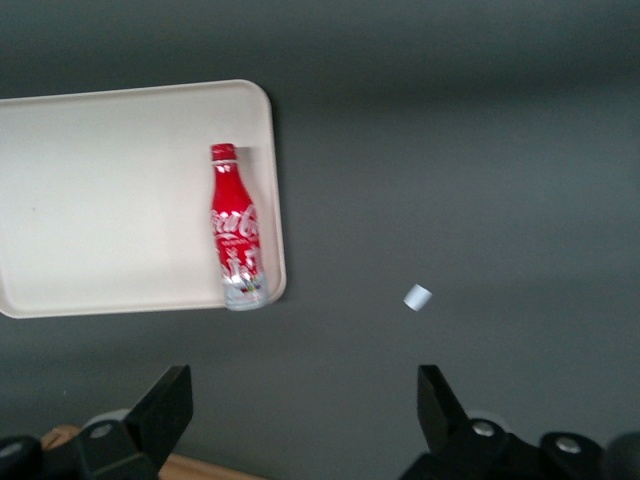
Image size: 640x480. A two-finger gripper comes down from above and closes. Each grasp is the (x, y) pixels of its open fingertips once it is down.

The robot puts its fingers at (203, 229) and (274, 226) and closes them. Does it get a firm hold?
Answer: Yes

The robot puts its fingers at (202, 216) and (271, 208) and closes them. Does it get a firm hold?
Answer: Yes

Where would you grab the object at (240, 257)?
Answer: [[210, 230], [267, 223]]

